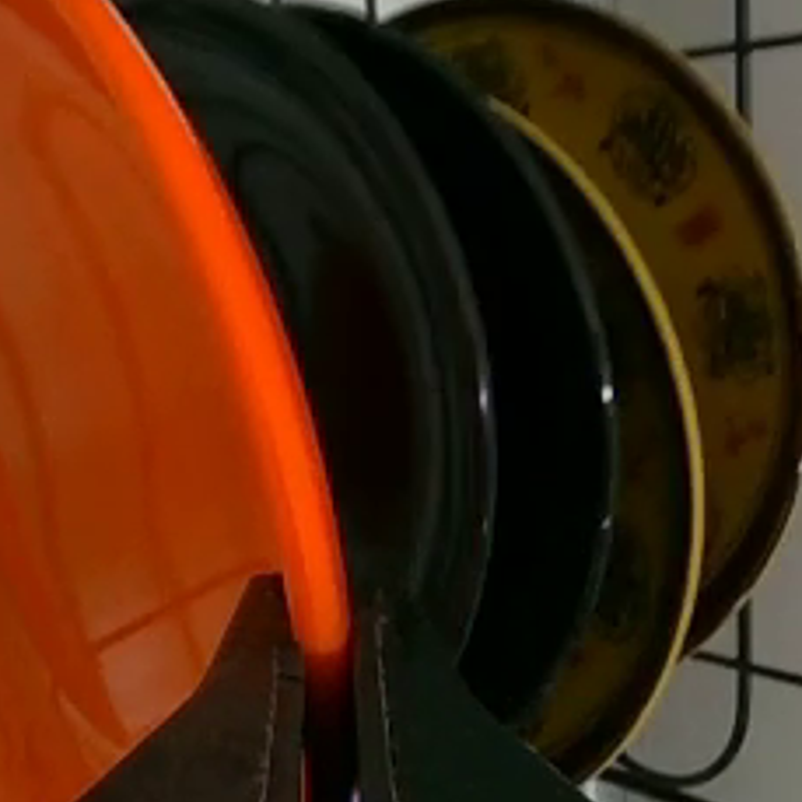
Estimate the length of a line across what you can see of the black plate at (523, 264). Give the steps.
Actual span ~ 9.9 cm
Opposite edges: (415, 43), (570, 643)
Apparent span = sqrt((570 - 415)**2 + (643 - 43)**2) = 620 px
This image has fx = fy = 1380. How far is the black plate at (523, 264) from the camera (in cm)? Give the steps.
Distance from the camera = focal length * actual span / apparent span = 1380 * 9.9 / 620 = 22.0 cm
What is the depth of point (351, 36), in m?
0.224
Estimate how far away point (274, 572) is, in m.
0.140
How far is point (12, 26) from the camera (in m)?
0.152
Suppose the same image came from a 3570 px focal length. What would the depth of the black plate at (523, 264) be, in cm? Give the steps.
Distance from the camera = focal length * actual span / apparent span = 3570 * 9.9 / 620 = 57.0 cm
